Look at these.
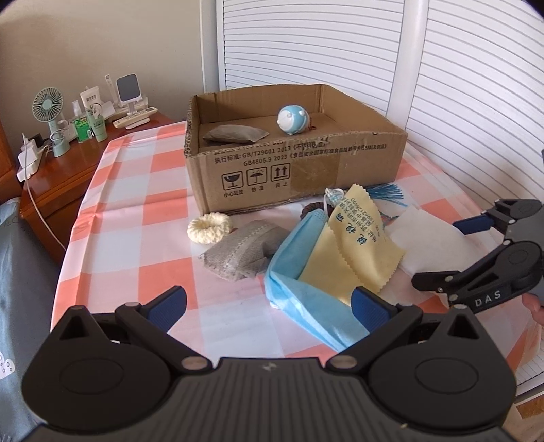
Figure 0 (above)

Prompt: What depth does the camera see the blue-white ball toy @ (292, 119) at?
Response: about 34.7 centimeters

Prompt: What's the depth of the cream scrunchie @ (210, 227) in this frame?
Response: about 24.3 centimeters

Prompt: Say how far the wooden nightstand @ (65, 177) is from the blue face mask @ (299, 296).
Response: about 59.8 centimeters

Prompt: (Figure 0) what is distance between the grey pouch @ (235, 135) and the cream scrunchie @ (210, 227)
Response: about 15.9 centimeters

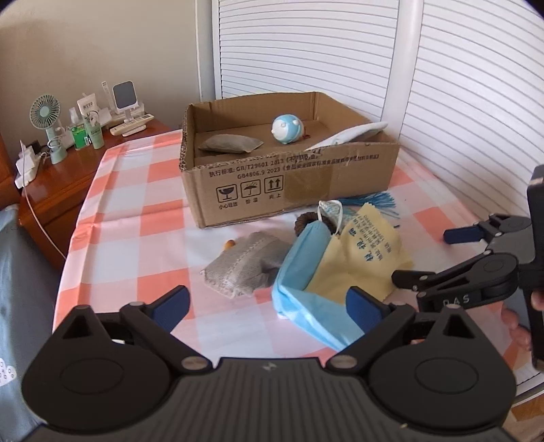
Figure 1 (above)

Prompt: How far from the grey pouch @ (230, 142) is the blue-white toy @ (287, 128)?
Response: about 8.8 centimeters

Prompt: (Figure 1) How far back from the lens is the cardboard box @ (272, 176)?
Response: about 24.9 centimeters

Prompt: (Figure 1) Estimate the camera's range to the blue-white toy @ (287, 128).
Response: about 35.6 centimeters

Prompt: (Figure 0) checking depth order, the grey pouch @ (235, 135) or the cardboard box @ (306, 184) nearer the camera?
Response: the cardboard box

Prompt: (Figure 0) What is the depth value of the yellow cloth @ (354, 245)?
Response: about 21.4 centimeters

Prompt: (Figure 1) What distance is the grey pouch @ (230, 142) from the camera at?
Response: about 34.4 centimeters

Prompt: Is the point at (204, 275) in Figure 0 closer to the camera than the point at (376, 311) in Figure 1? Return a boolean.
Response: false

